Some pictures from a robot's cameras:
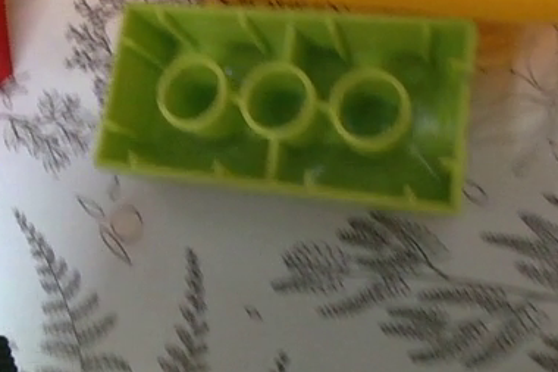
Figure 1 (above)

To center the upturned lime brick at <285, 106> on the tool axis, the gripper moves zero centimetres left and three centimetres up.
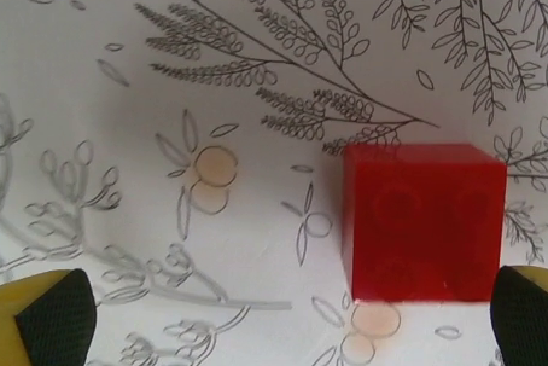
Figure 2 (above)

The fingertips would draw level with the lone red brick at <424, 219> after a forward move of one centimetre.
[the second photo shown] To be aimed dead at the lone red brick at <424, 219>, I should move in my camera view up.
